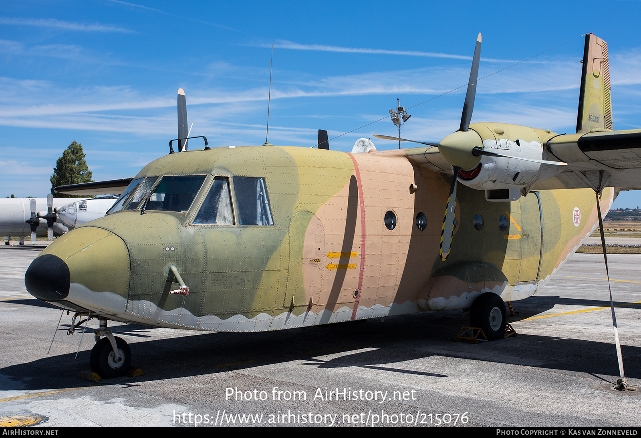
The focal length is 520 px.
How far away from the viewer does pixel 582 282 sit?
20.9 meters

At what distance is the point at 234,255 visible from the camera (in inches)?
283

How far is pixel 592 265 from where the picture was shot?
95.0 feet

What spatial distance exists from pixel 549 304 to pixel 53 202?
3891 cm

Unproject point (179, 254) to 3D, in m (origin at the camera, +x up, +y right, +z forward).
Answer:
(-0.46, -1.84, 6.79)

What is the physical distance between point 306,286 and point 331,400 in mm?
2122

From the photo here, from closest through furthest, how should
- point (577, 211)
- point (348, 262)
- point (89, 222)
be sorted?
point (89, 222)
point (348, 262)
point (577, 211)

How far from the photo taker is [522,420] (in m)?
5.46

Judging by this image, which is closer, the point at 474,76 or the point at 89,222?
the point at 89,222

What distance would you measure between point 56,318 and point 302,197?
808cm

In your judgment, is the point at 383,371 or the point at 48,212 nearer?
the point at 383,371

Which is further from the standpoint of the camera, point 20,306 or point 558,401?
point 20,306

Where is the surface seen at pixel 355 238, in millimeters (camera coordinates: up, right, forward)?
(-314, 585, 8555)

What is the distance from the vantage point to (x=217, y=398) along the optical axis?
620 centimetres

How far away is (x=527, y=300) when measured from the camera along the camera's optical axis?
1630cm

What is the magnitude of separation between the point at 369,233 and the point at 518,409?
3752 millimetres

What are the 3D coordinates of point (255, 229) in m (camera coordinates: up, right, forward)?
(-0.15, -0.93, 7.49)

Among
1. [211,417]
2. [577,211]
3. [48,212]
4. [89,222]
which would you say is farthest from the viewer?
[48,212]

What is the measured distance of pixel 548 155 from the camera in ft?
29.6

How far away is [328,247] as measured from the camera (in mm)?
8195

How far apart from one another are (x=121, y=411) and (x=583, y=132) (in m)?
8.80

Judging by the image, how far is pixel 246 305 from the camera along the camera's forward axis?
735 cm

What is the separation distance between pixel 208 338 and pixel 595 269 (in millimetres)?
23169
